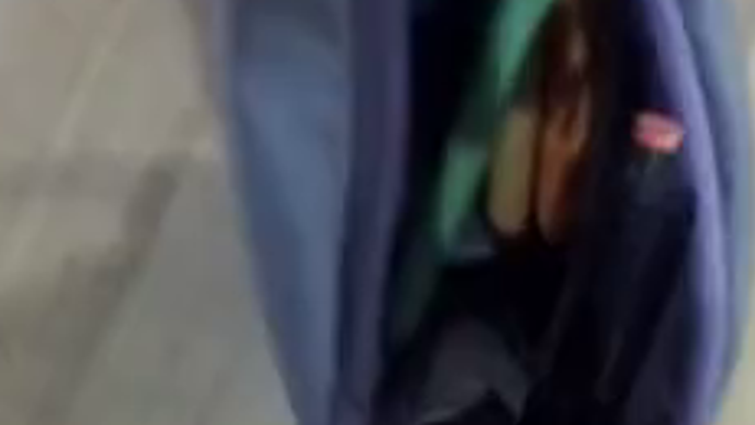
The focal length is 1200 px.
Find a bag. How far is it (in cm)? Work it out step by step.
Position in the image: (377, 17)
Edges: (229, 135), (747, 102)
Size in the image = sqrt((747 - 229)**2 + (135 - 102)**2) = 519 px
True size ~ 8.8 cm
Depth = focal length * true size / size in the image = 1200 * 8.8 / 519 = 20.3 cm
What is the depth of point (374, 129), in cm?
19.8
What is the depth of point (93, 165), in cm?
27.2
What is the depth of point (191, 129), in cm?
27.2
